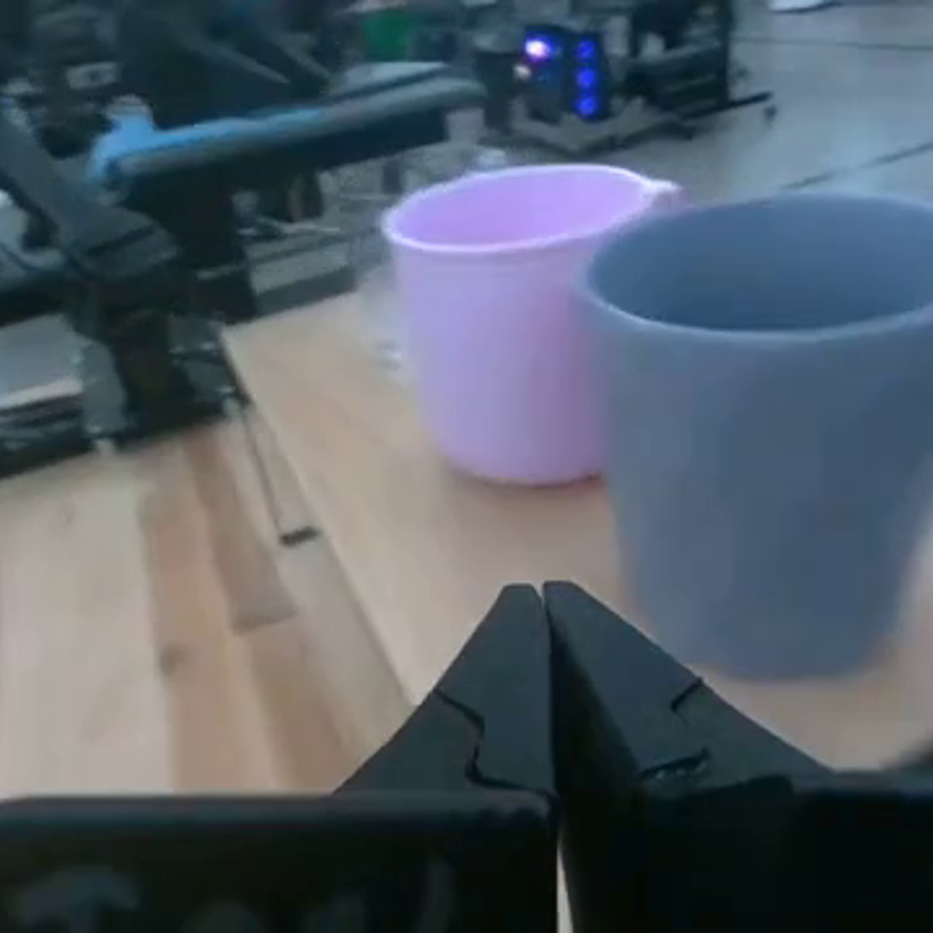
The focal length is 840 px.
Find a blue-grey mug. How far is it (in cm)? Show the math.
Position in the image: (791, 309)
Edge pixels: (795, 195), (795, 675)
Size in the image = 675 − 195 = 480 px
Real size ≈ 12.3 cm
Distance = focal length × real size / size in the image = 840 × 12.3 / 480 = 21.5 cm
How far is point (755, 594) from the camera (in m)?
0.190
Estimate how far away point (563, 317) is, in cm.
25.4
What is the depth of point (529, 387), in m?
0.267
